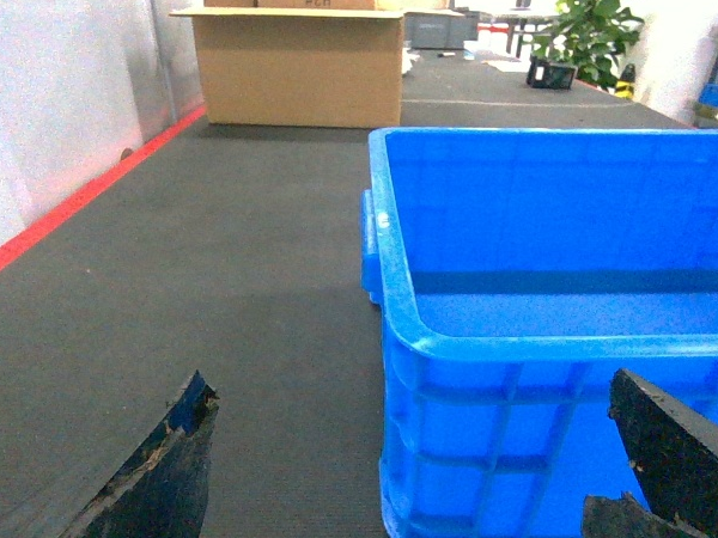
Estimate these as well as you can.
* **farther object (the point at <296, 267> | the point at <281, 11>):** The point at <281, 11>
* **viewer distance to the point at <686, 349>:** 19.0cm
* **viewer distance to the point at <286, 254>:** 61.0cm
* **closest between the point at <218, 219> and the point at <700, 159>:** The point at <700, 159>
* **d(the point at <686, 349>, the point at <479, 469>):** 10.4cm
* **est. distance the point at <281, 11> to the point at <296, 267>:** 66.8cm
* **camera depth of the point at <479, 469>:** 22.7cm
